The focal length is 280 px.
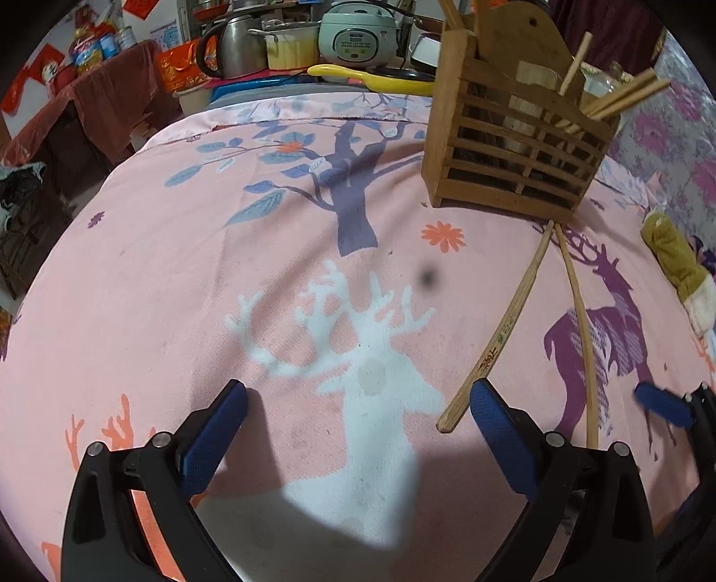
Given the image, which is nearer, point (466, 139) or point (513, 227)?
point (466, 139)

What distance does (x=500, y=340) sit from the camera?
13.4 cm

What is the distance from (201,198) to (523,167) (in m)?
0.252

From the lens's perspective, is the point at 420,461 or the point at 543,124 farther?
the point at 543,124

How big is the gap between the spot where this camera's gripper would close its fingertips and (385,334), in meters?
0.025

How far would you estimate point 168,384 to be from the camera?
0.347 ft

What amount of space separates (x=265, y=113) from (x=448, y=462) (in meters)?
0.416

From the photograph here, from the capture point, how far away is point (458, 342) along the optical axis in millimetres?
131

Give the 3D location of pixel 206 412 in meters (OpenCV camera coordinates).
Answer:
(-0.054, 0.038, 0.081)

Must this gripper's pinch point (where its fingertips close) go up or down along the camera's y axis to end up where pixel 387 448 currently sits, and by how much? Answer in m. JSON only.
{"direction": "down", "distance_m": 0.024}

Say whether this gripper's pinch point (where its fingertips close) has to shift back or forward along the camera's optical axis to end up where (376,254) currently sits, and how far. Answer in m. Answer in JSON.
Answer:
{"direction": "forward", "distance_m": 0.028}

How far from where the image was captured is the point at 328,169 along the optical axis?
19.6 cm

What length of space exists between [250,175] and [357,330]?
16.5 cm

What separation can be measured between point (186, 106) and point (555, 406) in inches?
78.93

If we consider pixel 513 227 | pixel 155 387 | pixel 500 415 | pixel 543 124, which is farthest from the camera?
pixel 513 227

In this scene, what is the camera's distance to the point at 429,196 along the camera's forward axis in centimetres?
19.9

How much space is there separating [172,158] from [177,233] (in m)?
0.168

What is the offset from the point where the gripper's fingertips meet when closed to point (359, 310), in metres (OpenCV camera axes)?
(0.000, -0.032, 0.007)

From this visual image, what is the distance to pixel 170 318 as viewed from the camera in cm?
12.5

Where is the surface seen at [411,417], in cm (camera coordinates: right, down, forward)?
(2.3, 4.9, 11.0)

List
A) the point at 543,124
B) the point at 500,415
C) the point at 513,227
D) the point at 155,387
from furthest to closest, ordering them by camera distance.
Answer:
1. the point at 513,227
2. the point at 543,124
3. the point at 155,387
4. the point at 500,415

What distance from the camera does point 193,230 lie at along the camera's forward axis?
6.39 inches

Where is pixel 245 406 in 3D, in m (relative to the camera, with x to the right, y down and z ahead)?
(-0.048, 0.042, 0.103)

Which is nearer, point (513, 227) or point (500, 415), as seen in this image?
point (500, 415)

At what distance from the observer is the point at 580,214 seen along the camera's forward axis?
218 mm

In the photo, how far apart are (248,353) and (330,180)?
14.1 centimetres

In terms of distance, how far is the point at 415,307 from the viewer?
14.0 centimetres
